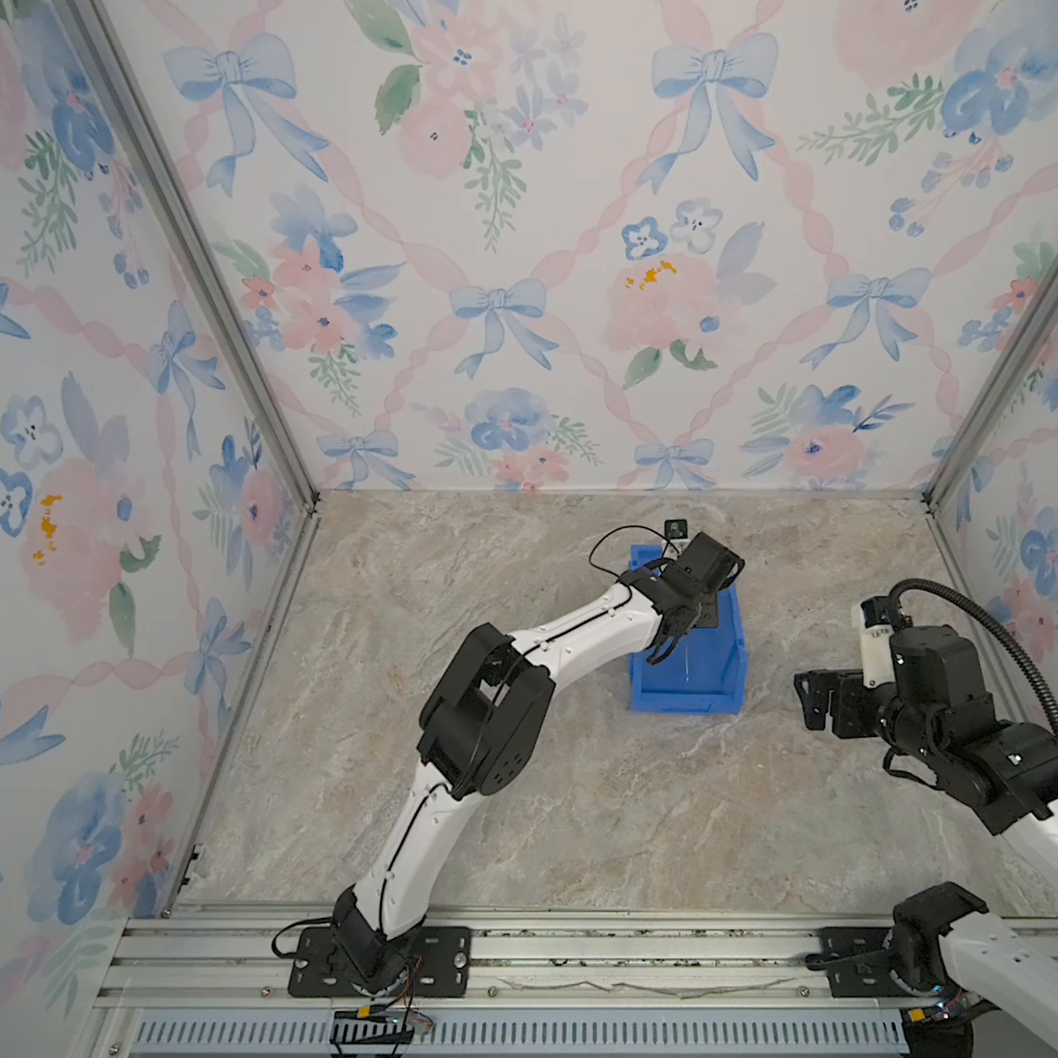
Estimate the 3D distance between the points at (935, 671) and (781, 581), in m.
0.551
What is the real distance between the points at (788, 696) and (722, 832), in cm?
22.9
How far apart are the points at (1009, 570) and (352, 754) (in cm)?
104.9
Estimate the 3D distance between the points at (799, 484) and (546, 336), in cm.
56.4
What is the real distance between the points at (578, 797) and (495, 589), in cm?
37.3
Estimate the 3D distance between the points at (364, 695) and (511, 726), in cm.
50.9
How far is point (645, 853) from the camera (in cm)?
83.7
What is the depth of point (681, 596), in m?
0.722
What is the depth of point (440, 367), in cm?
105.9
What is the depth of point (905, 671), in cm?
58.2
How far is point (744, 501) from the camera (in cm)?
122.1
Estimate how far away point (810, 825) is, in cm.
85.6
